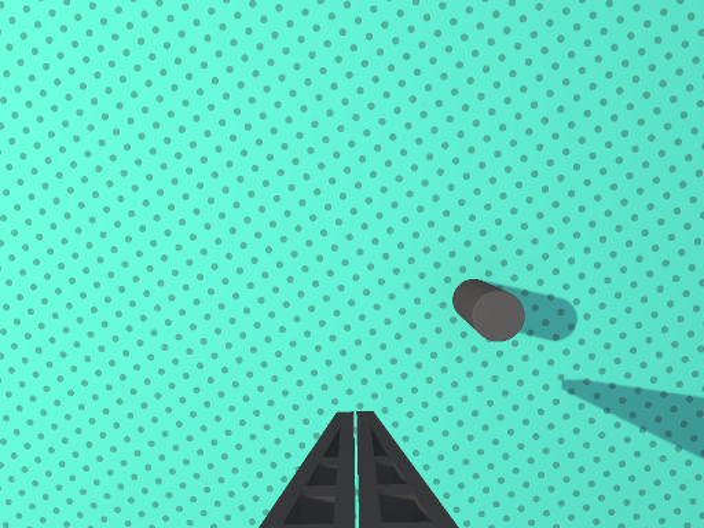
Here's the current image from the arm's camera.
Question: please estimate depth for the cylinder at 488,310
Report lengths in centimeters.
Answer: approx. 18.5 cm

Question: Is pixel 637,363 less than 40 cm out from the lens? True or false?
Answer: true

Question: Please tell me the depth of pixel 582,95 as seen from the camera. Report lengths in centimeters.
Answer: approx. 22.0 cm

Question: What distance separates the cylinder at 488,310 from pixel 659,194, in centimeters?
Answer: approx. 10.9 cm

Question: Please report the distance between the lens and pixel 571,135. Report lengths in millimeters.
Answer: approx. 222 mm

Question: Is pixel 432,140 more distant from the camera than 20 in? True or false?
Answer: false

